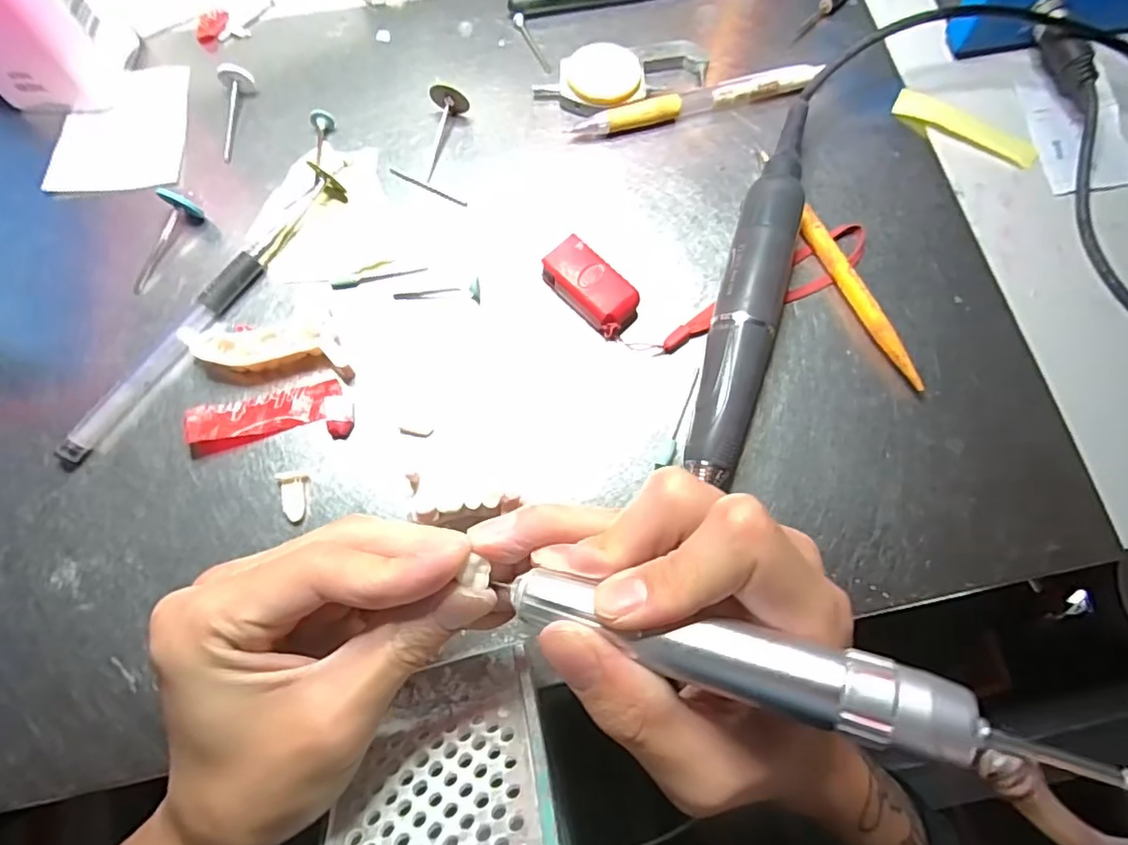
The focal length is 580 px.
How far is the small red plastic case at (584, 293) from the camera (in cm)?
26.1
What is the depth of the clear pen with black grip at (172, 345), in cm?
25.6
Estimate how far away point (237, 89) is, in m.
0.283
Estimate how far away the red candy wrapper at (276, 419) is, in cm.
24.3
